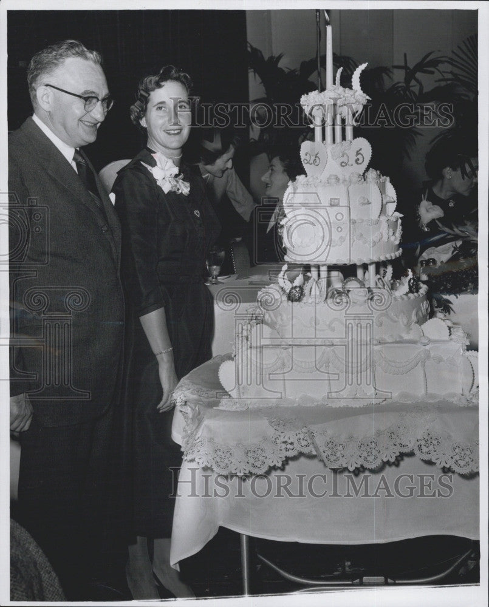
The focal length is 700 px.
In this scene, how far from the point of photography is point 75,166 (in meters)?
2.61

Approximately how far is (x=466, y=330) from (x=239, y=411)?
0.97 meters

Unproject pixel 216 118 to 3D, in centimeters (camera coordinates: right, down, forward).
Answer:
(-11, -70, 264)

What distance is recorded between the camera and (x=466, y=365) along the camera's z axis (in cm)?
243

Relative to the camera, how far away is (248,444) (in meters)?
2.44

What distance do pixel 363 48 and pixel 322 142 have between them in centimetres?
42

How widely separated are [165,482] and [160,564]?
12.2 inches

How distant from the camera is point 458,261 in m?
2.74

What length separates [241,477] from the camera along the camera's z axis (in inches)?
102

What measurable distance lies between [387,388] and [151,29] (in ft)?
5.18

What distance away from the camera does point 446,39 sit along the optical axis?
2713 mm

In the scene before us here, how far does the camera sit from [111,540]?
267cm

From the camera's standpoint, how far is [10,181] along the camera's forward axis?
8.56 feet

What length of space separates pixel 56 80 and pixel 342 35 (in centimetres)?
109

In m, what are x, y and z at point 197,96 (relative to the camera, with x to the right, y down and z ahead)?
(-0.18, -0.78, 2.63)

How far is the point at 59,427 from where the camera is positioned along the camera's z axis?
8.65 feet

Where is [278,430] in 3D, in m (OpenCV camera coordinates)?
(0.12, 0.44, 2.43)

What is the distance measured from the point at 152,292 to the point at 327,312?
26.4 inches
